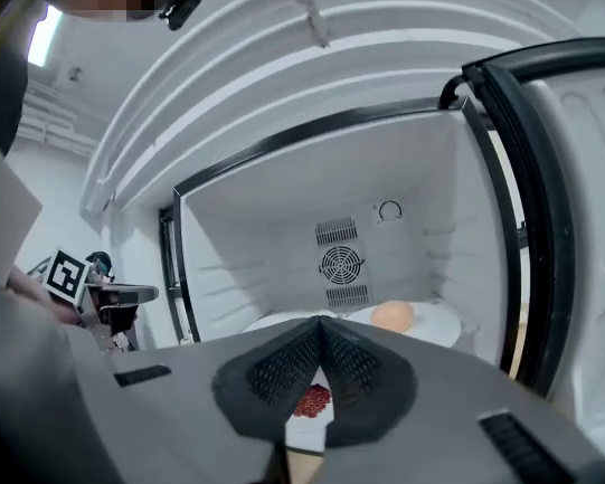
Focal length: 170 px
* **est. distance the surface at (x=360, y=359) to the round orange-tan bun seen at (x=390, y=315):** 0.14 meters
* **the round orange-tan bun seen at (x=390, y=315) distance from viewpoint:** 0.18 meters
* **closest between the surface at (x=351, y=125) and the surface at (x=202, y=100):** the surface at (x=351, y=125)
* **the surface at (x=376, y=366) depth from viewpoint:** 0.06 meters
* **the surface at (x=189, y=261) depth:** 0.23 meters
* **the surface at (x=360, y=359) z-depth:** 0.07 meters
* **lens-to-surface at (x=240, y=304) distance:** 0.30 meters
